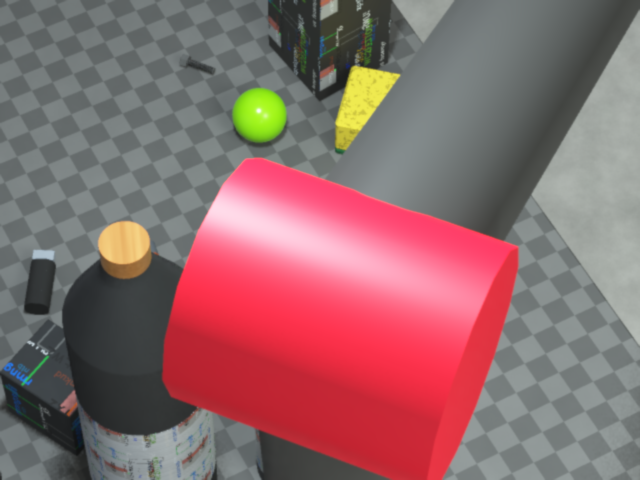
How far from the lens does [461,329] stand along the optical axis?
764 mm

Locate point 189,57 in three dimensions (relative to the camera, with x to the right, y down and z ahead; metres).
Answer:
(-0.106, -0.148, 1.665)

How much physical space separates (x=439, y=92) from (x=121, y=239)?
1.206 ft

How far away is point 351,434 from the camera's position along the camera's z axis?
78.5 cm

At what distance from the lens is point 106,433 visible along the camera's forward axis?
1.317 m

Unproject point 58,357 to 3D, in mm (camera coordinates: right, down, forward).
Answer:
(-184, 83, 1450)

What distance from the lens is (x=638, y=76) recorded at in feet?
8.305

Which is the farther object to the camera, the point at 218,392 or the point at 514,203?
the point at 514,203

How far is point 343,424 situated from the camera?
783 millimetres

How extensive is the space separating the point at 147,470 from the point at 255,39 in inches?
18.35

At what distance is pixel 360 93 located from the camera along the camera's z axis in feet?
5.269

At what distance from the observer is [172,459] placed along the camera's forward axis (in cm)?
134.4

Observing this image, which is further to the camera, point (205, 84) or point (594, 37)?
point (205, 84)

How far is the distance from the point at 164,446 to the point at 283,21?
43.7cm

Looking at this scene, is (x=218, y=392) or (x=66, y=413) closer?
(x=218, y=392)

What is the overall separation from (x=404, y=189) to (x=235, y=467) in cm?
67.2

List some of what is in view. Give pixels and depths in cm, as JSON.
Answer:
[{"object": "plug", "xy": [40, 282], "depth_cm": 153.5}, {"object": "ball", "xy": [259, 115], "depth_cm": 159.5}]

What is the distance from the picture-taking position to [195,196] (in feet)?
5.246
